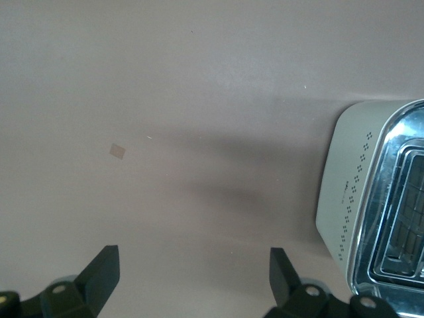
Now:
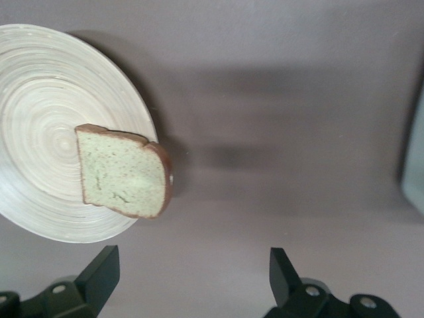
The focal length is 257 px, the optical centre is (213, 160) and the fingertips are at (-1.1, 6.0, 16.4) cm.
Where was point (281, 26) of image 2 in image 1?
[244, 100]
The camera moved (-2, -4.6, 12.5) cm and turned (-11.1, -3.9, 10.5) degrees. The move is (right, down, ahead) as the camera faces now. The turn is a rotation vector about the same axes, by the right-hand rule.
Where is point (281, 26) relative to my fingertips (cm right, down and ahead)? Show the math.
In image 1: (244, 100)
Lens distortion: small
Without the rotation = (244, 100) rotated by (11.1, 3.9, -10.5) degrees = (247, 37)
Disparity in x = 247 - 281 = -34 px
Pixels from centre = 247 - 213 = 34 px
Depth = (focal length · move right - pixels from centre · move ahead) / disparity = (257 · (-2) - 34 · 12.5) / (-34) = (-514 - 425) / (-34) = -939 / (-34) = 27.6 cm
Right of the camera = (x - centre x) · depth / focal length = (281 - 213) · 27.6 / 257 = 7.3 cm
Down from the camera = (y - centre y) · depth / focal length = (26 - 160) · 27.6 / 257 = -14.4 cm
From the fingertips = (right, down, depth) - fingertips = (7.3, -14.4, 27.6) - (-1.1, 6.0, 16.4) = (8.4, -20.4, 11.2) cm
Between the fingers? no
